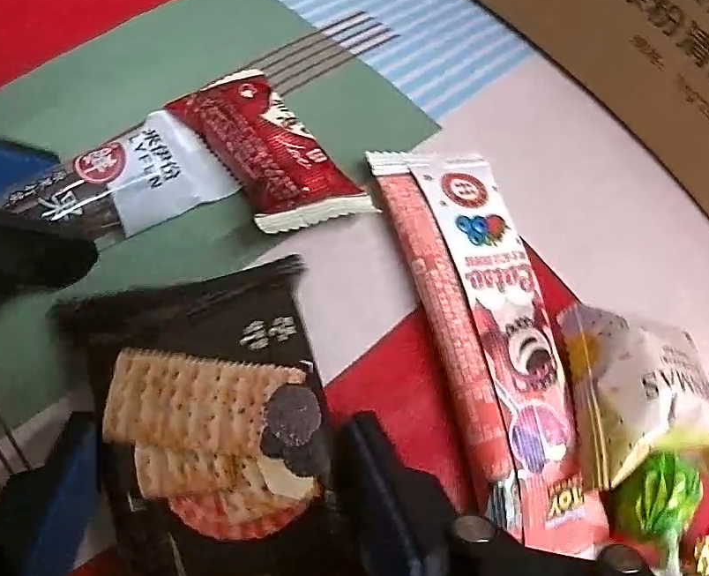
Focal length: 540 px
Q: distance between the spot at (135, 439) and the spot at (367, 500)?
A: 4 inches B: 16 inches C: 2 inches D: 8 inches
C
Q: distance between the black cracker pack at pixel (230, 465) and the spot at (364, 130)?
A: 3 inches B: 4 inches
B
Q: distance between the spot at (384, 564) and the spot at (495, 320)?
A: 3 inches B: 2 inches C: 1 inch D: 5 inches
A
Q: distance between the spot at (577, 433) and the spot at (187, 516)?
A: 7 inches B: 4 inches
B
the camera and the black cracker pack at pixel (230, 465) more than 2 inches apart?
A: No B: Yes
B
